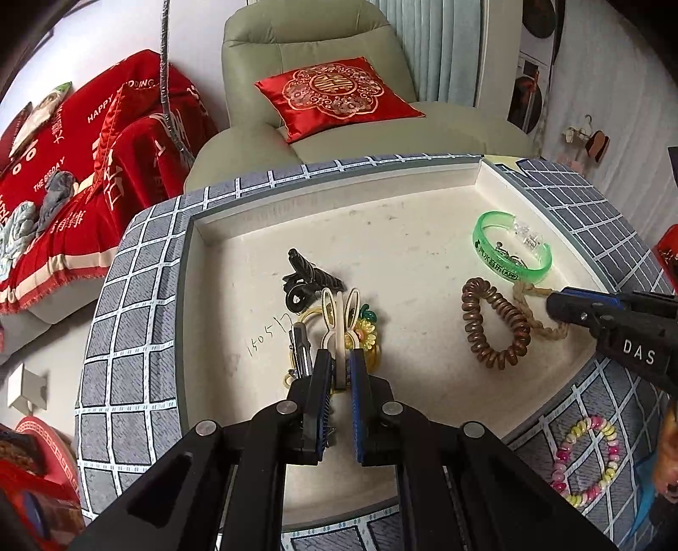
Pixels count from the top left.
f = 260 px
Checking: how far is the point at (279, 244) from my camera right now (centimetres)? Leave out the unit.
19.6
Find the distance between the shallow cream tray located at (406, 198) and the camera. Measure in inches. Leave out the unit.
9.0
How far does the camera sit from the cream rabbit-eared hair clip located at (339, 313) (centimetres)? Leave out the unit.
14.3
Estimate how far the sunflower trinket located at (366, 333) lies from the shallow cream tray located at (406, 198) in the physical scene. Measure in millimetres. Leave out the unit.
148
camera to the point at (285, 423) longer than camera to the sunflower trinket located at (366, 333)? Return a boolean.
false
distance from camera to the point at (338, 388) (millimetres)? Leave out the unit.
122
